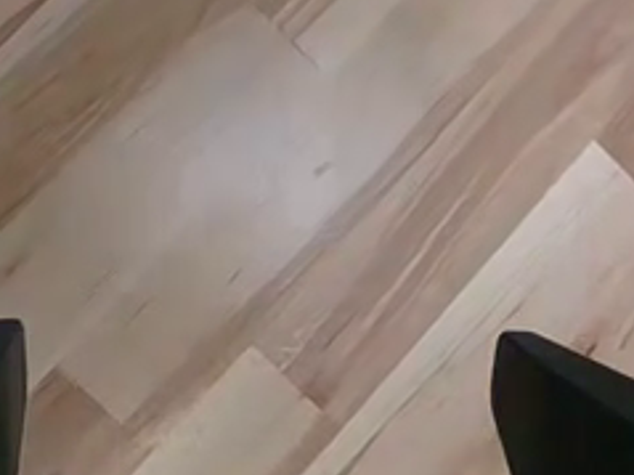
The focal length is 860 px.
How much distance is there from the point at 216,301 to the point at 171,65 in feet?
0.273

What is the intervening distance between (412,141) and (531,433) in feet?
0.735

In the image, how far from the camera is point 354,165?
311 millimetres

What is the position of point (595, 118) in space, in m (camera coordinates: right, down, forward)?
(0.103, -0.045, 0.338)

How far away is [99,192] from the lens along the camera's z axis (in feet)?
0.935

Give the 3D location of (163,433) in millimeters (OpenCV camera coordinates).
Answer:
(-53, 66, 288)

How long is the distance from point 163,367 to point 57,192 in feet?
0.227

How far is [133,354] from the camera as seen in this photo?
0.940 feet

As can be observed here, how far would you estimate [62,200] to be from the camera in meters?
0.281

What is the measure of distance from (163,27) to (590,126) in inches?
6.45

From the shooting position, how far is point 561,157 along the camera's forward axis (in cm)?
33.3

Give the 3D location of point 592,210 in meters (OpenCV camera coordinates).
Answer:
(0.101, -0.010, 0.336)

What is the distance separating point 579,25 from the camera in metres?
0.338

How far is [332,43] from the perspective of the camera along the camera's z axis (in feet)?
1.018

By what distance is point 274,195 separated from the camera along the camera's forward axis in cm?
30.2

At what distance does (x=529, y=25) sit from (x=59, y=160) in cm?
18.1

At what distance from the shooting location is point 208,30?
298 mm

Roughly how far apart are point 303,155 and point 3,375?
223 millimetres

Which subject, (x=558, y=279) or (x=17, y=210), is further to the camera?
(x=558, y=279)
